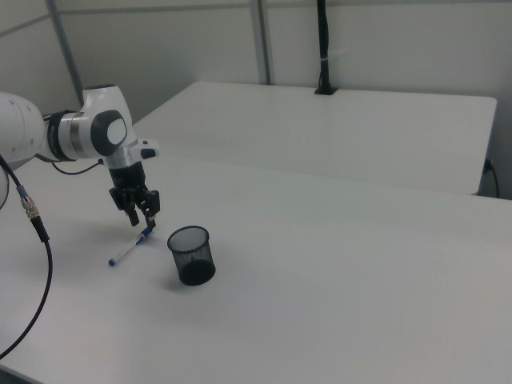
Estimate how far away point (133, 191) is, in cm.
114.5
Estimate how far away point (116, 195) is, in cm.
119.0
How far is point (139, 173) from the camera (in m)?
1.125
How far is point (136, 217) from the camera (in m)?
1.219
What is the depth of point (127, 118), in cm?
106.8
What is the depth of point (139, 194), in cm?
113.7
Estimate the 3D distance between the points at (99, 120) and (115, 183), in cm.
19.8
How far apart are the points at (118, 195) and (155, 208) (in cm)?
10.6
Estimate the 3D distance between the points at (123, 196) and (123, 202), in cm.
2.1
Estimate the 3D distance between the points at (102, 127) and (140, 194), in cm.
21.9
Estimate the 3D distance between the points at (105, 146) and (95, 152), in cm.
2.3
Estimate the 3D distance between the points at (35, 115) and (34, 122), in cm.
1.5
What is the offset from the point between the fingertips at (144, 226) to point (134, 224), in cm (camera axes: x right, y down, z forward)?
-2.7, -0.4, 0.6
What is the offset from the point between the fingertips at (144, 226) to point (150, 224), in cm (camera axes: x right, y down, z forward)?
2.2, -0.6, -2.8
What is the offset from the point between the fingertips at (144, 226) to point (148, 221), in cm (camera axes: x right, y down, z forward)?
1.8, -1.4, -3.5
